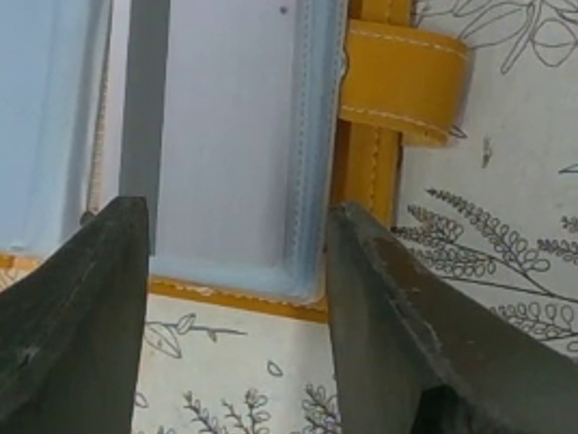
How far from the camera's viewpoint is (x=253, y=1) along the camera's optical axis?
20.3 cm

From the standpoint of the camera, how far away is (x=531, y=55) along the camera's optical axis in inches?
7.68

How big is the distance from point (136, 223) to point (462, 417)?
0.076 metres

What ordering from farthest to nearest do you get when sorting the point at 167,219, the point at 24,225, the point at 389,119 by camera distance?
the point at 24,225 → the point at 167,219 → the point at 389,119

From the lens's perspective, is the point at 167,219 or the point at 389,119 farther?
the point at 167,219

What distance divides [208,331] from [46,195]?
5.4 centimetres

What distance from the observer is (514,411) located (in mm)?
72

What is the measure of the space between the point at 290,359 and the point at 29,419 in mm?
148

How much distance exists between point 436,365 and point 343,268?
0.042 m

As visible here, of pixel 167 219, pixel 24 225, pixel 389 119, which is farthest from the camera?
pixel 24 225

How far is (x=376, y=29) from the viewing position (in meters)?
0.194

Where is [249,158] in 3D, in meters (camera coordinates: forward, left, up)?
(0.204, 0.009, 0.013)

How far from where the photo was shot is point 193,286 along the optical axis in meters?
0.217

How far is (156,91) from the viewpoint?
21.8cm

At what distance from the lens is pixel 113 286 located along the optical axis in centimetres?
11.1

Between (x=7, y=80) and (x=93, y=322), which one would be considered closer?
(x=93, y=322)

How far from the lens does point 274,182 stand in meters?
0.200

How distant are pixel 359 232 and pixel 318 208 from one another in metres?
0.073

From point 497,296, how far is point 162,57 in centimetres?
9.2

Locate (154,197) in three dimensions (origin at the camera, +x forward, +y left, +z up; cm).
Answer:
(21.8, 3.2, 0.5)

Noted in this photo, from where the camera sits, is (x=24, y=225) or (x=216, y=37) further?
(x=24, y=225)

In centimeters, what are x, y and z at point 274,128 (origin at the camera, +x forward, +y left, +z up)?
(20.0, 0.3, 1.9)

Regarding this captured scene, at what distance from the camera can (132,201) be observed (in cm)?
14.6
